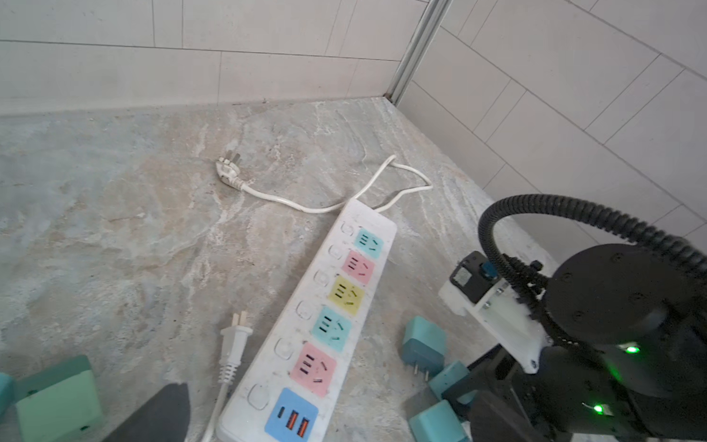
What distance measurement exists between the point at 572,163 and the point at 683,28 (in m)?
0.218

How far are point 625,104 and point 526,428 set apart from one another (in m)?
0.653

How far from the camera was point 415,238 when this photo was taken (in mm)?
486

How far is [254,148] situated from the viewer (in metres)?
0.467

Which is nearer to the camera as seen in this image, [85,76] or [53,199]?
[53,199]

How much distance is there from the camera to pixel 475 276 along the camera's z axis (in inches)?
10.32

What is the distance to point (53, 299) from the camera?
0.828 feet

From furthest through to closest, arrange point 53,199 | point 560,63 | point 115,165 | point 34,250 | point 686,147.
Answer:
1. point 560,63
2. point 686,147
3. point 115,165
4. point 53,199
5. point 34,250

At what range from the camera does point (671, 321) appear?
16.5 cm

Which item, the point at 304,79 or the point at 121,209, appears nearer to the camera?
the point at 121,209

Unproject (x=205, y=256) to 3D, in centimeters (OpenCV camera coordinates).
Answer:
(-15.8, 3.6, 33.1)

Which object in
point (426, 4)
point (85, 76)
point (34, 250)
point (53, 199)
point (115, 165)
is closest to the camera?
point (34, 250)

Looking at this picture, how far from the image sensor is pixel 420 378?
1.146 ft

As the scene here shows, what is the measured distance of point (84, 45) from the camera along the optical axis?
14.29 inches

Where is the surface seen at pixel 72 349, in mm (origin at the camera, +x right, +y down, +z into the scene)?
(-221, 94, 239)

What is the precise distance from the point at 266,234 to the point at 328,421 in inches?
7.89

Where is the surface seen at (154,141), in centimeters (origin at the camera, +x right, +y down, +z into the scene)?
(-26.2, -9.7, 39.8)

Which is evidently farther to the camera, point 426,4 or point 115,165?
point 426,4

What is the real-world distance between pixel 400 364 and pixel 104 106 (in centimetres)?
49.4

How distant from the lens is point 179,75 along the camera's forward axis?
1.497 ft

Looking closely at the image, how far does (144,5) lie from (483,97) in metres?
0.619

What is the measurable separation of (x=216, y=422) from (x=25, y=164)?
31.9 cm

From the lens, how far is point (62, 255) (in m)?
0.275
